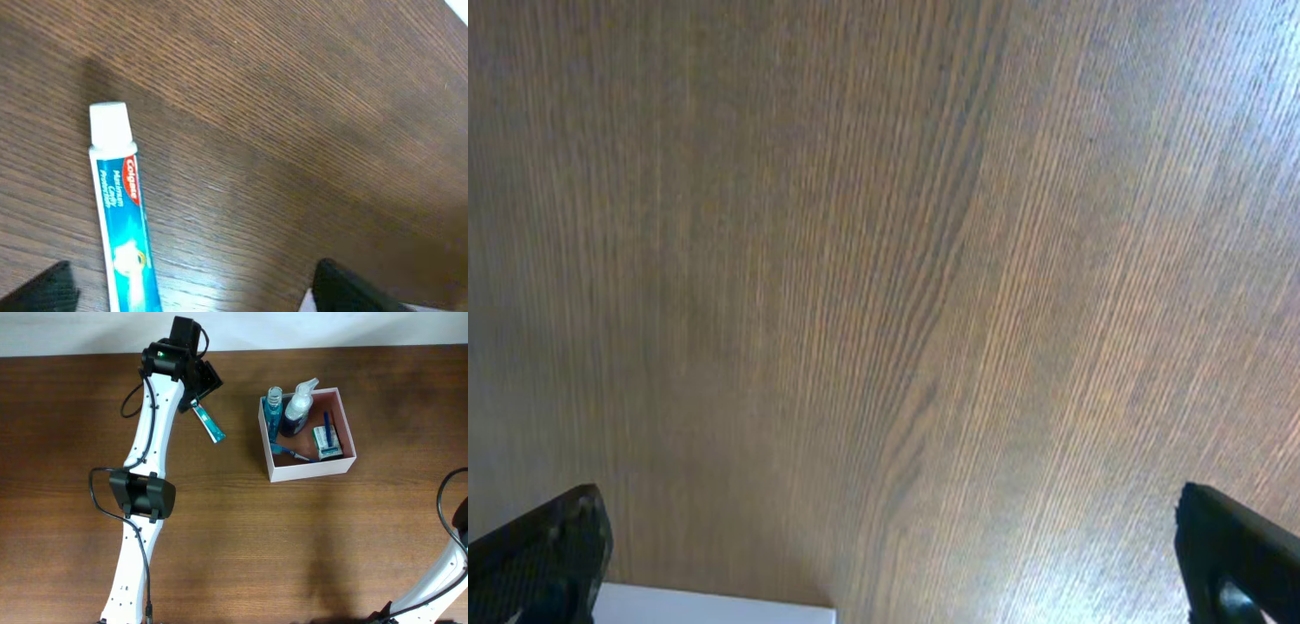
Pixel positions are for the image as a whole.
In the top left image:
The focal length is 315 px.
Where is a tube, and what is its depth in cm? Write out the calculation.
Pixel: (120, 218)
Edge pixels: (100, 226), (146, 219)
Size in the image = √((146 − 100)² + (226 − 219)²) = 47 px
Physical size ≈ 2.4 cm
Distance from the camera = focal length × physical size / size in the image = 315 × 2.4 / 47 = 16.1 cm
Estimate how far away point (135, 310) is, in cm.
16.7
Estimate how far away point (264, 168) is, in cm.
19.3
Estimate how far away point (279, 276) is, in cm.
21.6
